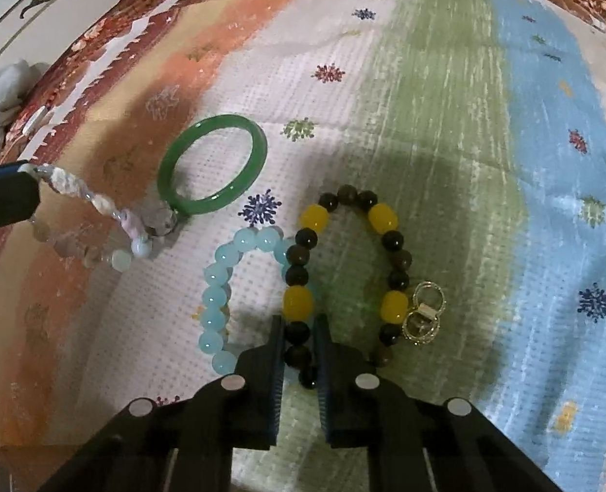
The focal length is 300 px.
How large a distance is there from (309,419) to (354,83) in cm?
20.0

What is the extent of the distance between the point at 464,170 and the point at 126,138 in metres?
0.25

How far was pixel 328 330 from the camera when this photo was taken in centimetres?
11.0

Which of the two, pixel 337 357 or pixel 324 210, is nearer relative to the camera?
pixel 337 357

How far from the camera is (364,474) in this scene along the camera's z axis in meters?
0.10

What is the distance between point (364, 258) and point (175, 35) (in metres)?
0.36

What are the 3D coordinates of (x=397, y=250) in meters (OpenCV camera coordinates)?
(0.042, 0.002, 0.128)

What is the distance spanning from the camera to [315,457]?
105 millimetres

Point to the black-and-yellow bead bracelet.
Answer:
[339,249]

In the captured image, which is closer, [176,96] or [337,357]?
[337,357]

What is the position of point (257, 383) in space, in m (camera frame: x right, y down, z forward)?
(-0.013, 0.040, 0.079)

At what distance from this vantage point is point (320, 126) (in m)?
0.17

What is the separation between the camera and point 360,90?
17.7 cm

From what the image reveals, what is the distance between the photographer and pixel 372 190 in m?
0.15

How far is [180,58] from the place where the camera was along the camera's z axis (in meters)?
0.24

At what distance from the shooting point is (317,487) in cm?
9.9

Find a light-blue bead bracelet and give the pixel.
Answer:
(213, 296)

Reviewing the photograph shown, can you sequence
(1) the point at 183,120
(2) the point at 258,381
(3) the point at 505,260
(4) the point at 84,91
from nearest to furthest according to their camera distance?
(2) the point at 258,381
(3) the point at 505,260
(1) the point at 183,120
(4) the point at 84,91

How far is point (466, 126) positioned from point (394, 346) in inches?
5.34

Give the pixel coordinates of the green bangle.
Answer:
(211,165)
